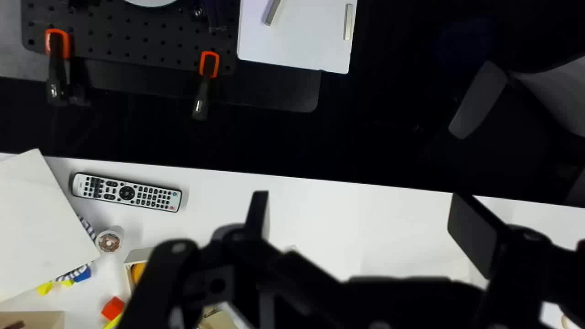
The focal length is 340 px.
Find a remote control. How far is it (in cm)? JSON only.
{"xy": [92, 186], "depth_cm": 66.2}
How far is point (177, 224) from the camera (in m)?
0.73
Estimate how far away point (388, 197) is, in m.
0.84
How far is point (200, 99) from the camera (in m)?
0.54
